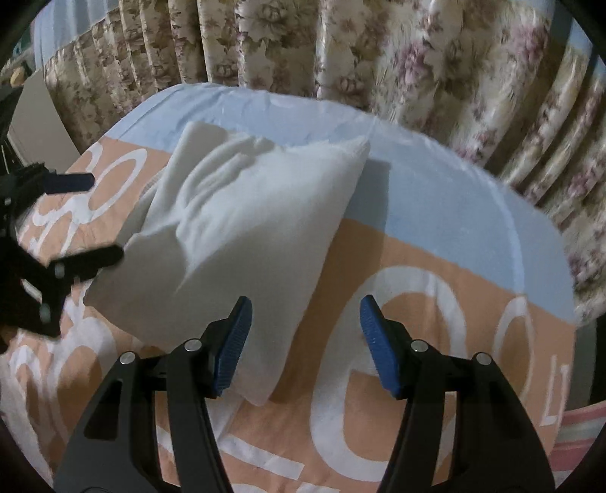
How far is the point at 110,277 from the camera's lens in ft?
0.360

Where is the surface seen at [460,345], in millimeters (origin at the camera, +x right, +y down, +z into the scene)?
(156, 102, 177)

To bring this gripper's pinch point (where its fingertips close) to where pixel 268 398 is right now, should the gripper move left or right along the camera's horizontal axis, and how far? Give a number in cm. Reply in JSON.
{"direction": "left", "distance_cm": 2.8}

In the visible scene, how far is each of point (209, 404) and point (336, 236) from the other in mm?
198

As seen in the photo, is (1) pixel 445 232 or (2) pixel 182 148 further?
(1) pixel 445 232

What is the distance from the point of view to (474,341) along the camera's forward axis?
17.8 cm

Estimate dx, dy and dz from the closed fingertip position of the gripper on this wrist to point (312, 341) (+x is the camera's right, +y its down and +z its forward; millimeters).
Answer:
(6, 45, 51)

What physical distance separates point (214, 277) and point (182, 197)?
92 millimetres

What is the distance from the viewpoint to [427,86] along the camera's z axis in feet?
1.200

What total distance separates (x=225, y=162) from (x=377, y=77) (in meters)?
0.532

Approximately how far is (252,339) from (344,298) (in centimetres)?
9.2

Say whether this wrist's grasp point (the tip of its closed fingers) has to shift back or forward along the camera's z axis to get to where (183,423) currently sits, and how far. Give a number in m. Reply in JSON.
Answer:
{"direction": "back", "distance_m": 0.090}

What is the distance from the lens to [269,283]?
0.158 m

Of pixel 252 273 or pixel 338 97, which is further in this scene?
pixel 338 97

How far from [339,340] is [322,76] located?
59.7 cm

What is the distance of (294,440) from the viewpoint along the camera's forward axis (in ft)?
0.442

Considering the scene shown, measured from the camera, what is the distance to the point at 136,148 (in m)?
0.301

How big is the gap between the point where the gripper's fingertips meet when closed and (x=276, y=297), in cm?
3.4

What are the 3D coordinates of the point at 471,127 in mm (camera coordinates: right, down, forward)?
(405, -276, 403)

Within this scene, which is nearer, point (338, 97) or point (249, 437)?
point (249, 437)

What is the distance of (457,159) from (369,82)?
0.360 meters

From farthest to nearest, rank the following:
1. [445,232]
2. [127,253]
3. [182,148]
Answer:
[445,232]
[182,148]
[127,253]

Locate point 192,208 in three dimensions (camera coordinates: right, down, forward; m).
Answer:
(-0.093, -0.029, 0.180)

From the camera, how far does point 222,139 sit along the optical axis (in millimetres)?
236

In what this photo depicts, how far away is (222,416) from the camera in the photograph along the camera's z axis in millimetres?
140

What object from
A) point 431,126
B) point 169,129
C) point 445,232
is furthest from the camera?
point 431,126

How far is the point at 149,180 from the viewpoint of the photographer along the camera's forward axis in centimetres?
25.8
